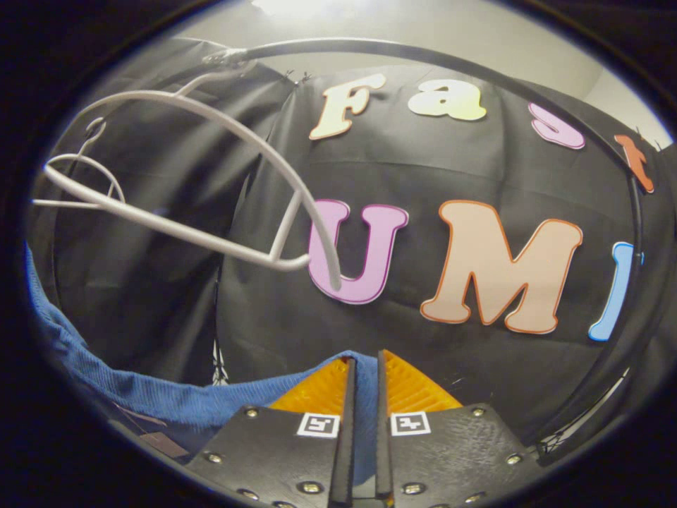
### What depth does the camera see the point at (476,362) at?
37.5 cm.

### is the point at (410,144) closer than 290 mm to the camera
No.

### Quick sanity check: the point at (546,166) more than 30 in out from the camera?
No.

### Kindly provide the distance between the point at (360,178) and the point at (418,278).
32.3 cm.

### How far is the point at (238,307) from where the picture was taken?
70.5 cm.

